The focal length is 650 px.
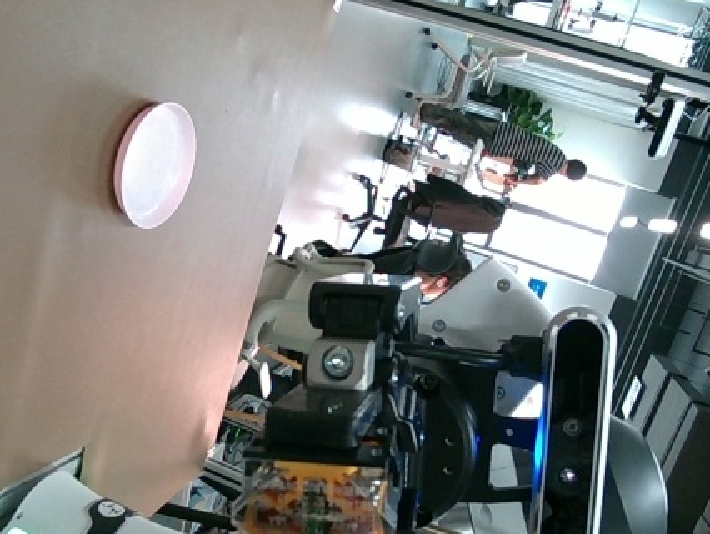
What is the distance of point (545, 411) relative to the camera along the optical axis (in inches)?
11.01

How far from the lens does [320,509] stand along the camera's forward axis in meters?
0.131

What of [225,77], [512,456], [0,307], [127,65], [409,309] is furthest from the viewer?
[225,77]

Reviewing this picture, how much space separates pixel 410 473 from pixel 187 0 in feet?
2.985

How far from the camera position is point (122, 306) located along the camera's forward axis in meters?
1.013

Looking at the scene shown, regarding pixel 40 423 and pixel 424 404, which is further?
pixel 40 423

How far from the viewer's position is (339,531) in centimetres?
13.0

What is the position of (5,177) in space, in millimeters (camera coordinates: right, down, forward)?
(-379, -96, 705)

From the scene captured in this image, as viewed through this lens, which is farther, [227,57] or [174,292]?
[174,292]

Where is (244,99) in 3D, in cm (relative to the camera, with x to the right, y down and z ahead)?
(-20.2, -30.3, 120.5)

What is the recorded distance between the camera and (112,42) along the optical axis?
80.9 cm

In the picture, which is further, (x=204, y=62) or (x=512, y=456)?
(x=204, y=62)

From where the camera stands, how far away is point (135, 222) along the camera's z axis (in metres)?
0.959

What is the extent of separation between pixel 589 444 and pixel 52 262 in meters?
0.735

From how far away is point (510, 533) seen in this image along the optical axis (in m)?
0.343

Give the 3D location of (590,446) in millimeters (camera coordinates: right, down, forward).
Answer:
(102, 77, 273)

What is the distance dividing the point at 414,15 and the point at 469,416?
1.322 meters

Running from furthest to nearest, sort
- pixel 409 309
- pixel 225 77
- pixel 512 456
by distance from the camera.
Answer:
pixel 225 77 → pixel 512 456 → pixel 409 309

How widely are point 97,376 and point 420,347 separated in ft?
2.818

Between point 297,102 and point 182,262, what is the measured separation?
493 mm

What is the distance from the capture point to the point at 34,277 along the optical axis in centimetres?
79.5

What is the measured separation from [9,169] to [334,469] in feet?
2.283

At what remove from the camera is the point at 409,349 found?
263mm
